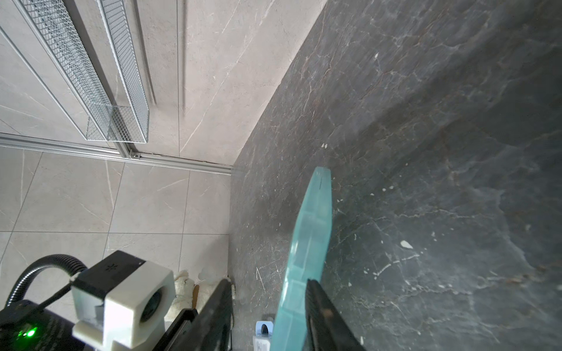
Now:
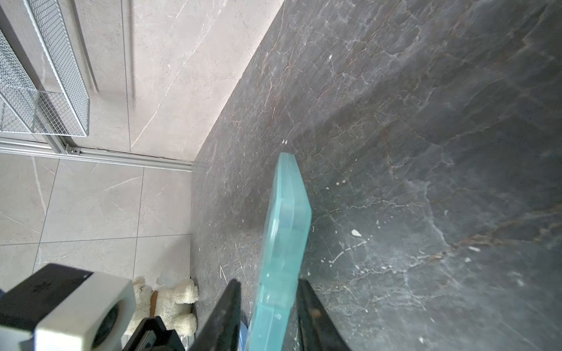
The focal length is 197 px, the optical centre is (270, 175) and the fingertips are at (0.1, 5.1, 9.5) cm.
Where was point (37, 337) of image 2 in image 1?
[105, 304]
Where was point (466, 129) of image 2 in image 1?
[557, 127]
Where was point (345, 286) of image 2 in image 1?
[392, 302]
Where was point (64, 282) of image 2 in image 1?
[126, 266]
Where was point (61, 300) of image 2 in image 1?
[122, 279]
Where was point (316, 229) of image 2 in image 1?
[358, 237]
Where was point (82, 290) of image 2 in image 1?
[137, 274]
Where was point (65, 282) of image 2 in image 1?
[126, 266]
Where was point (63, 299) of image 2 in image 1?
[124, 279]
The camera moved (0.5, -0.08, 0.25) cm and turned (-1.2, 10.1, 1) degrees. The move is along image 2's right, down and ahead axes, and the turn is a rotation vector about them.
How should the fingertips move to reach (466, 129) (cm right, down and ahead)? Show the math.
Same point in image 1: (557, 127)
Lens distortion: small
With the camera's turn undone = (557, 127) rotated by (1.2, -10.1, -1) degrees = (470, 129)
Disparity in x = 470 - 466 = 4 px, too small to triangulate
Depth by eye: about 12.3 cm
Right of the camera: about 12.3 cm
Down from the camera: about -2.7 cm
Offset = (right, down, depth) - fingertips = (12.3, -2.7, 12.3) - (0.1, 5.1, 9.5) = (12.2, -7.8, 2.8) cm
Would the fingertips close on that exact spot? no
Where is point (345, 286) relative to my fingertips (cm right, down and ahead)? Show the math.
Same point in image 1: (392, 302)
Lens distortion: small
With the camera's turn undone = (392, 302) rotated by (1.2, -10.1, -1) degrees = (349, 284)
Disparity in x = 349 - 345 = 4 px, too small to triangulate
Depth by eye: about 18.3 cm
Right of the camera: about 7.0 cm
Down from the camera: about 9.6 cm
Offset = (right, down, depth) - fingertips = (7.0, 9.6, 18.3) - (0.1, 5.1, 9.5) = (6.9, 4.5, 8.8) cm
Would the fingertips close on that exact spot? no
